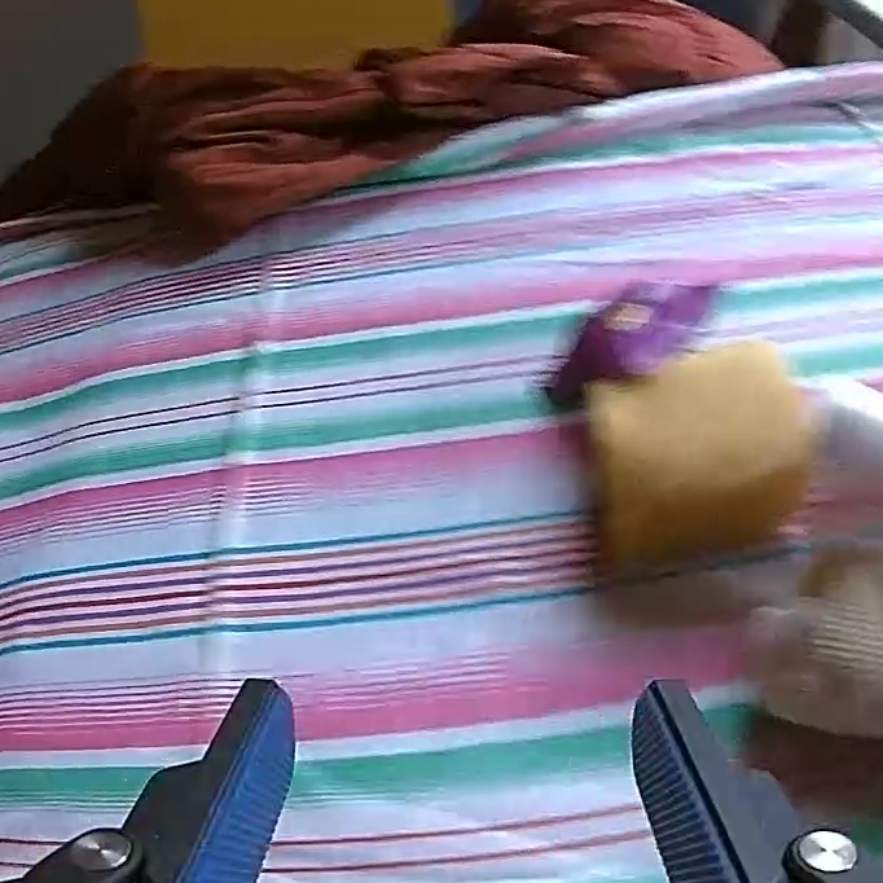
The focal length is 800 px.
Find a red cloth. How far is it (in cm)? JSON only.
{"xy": [223, 149], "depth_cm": 38.2}
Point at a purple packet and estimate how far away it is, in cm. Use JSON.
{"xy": [648, 324], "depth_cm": 26.5}
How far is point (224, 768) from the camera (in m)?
0.094
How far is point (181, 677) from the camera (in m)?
0.239
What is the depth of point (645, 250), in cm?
35.1
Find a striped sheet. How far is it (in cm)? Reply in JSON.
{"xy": [295, 458], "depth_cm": 29.3}
